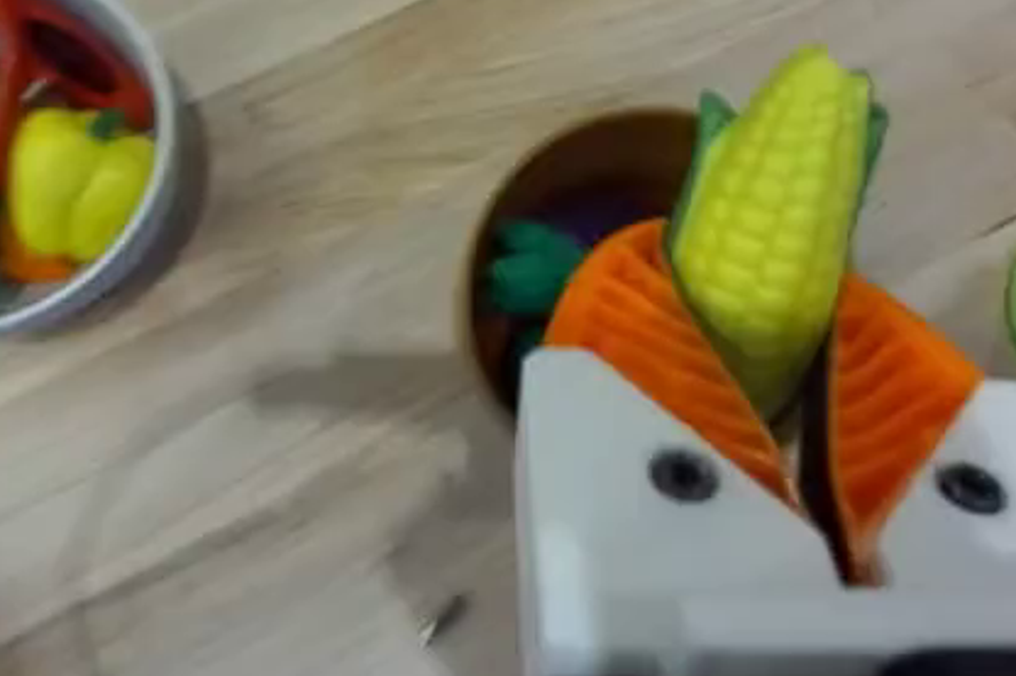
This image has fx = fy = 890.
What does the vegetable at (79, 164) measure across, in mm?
~56 millimetres
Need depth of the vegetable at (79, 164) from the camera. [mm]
~384 millimetres
